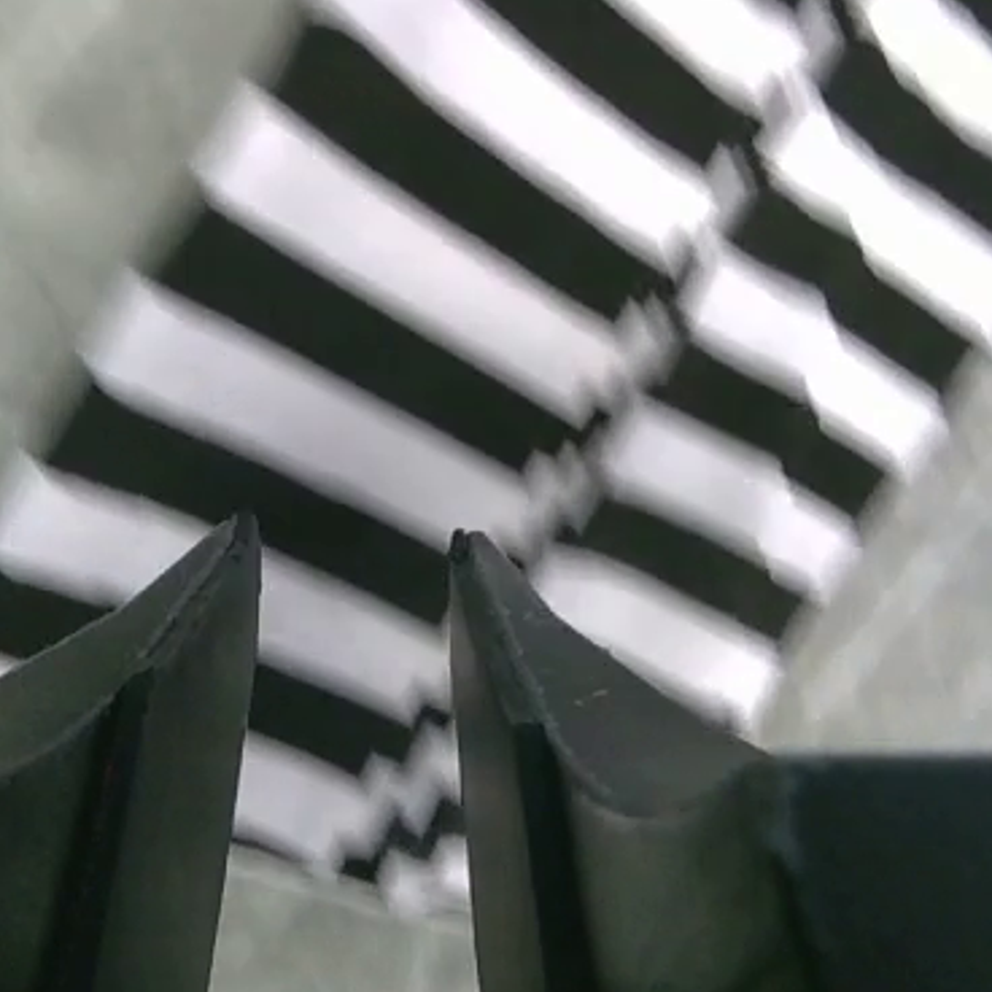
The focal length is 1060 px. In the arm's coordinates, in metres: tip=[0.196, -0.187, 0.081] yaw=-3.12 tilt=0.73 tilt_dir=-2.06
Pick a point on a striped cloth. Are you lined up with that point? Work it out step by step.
Striped cloth: at (677, 122)
Spot straight below the gripper: (226, 426)
Error right in the picture ~ 0.101 m
Error up in the picture ~ 0.061 m
Picture right, in the arm's axes = (cos(yaw), sin(yaw)) = (cos(-3.12), sin(-3.12)) = (-1.000, -0.022)
Picture up, in the arm's axes = (-sin(yaw), cos(yaw)) = (0.022, -1.000)
Move = error right * picture right + error up * picture up = 0.101 * (-1.000, -0.022) + 0.061 * (0.022, -1.000) = (-0.100, -0.063) m
Target = tip + move = (0.196, -0.187) + (-0.100, -0.063) = (0.096, -0.250) m
Distance to move = sqrt((-0.100)**2 + (-0.063)**2) = 0.118 m
Lined up (within 0.02 m)? 0.118 >= 0.02, so no
